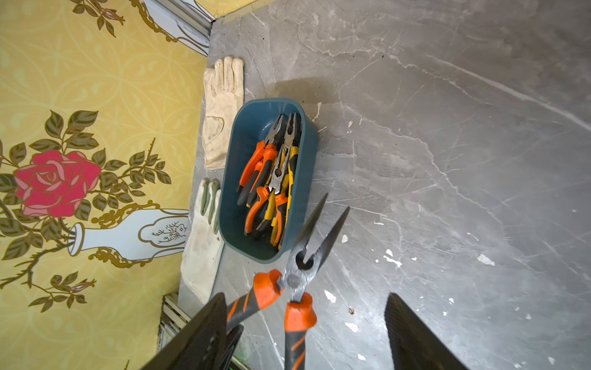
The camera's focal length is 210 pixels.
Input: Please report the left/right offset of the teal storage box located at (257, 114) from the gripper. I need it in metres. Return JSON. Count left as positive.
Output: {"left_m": 0.081}
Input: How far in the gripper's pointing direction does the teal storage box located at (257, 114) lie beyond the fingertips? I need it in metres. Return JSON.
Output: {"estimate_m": 0.323}
